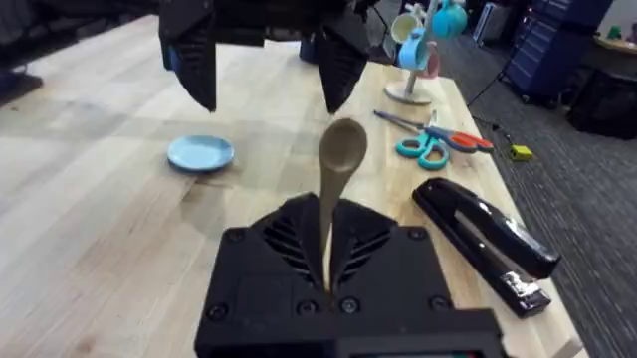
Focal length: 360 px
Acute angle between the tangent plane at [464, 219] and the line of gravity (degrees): 14
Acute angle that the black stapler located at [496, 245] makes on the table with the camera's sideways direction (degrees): 60
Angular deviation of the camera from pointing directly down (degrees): 54
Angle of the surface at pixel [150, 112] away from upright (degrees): 90
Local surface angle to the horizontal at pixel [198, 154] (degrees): 2
